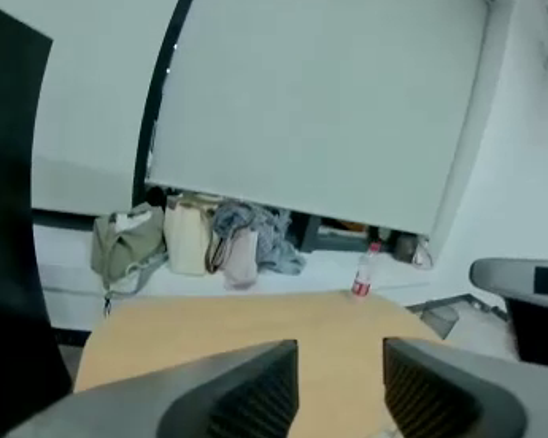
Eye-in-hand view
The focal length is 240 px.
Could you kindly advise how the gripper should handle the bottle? Grip it gently around its body and keep it upright, so it isn't crushed or tipped over.
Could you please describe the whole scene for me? The view looks past two dark gripper fingers towards a light wood-coloured tabletop with a bottle near its far edge. Behind it, several bags and some bundled fabric rest on a white ledge below large pale blinds. A white wall is on the right.
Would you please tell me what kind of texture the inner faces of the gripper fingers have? They have a ridged texture on their dark inner faces.
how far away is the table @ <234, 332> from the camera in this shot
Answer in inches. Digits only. 23.1
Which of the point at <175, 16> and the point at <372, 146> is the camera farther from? point at <372, 146>
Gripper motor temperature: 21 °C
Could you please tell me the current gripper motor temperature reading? 21 °C
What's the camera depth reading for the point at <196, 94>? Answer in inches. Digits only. 35.3
